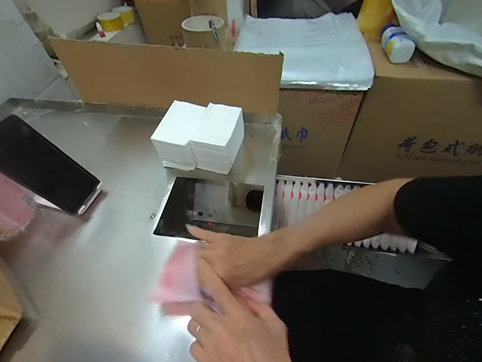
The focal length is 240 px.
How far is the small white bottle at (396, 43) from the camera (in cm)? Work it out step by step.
Endpoints: (382, 29), (409, 59)
True size ≈ 10.0 cm
Apparent size = √((409 − 382)² + (59 − 29)²) = 40 px
Depth = focal length × true size ÷ apparent size = 240 × 10.0 ÷ 40 = 60.0 cm
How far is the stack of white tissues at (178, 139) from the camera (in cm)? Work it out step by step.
Endpoints: (181, 101), (171, 167)
True size ≈ 13.1 cm
Apparent size = √((181 − 171)² + (167 − 101)²) = 67 px
Depth = focal length × true size ÷ apparent size = 240 × 13.1 ÷ 67 = 46.9 cm
